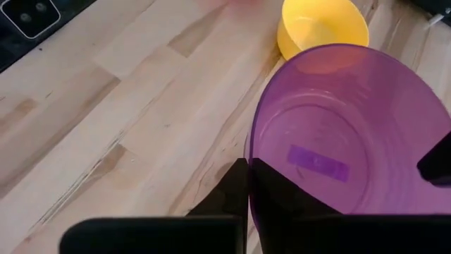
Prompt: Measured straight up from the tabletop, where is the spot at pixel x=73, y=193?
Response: It's 0.0 cm up.

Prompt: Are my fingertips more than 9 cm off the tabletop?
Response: Yes.

